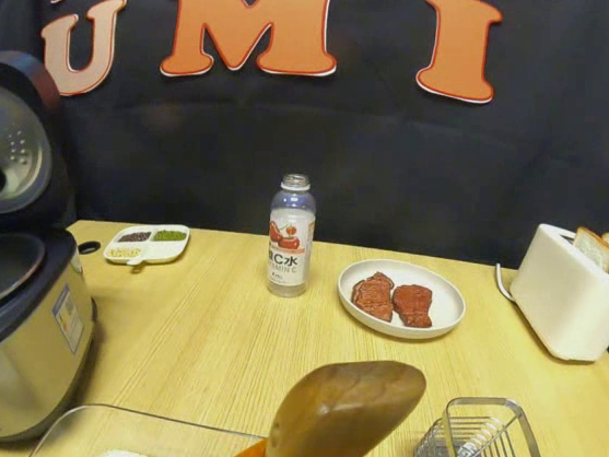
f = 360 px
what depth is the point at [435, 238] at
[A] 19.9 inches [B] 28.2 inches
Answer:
[B] 28.2 inches
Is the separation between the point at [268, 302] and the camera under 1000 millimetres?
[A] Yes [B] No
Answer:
[A] Yes
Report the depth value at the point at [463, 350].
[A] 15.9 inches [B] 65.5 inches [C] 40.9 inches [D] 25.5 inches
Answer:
[A] 15.9 inches
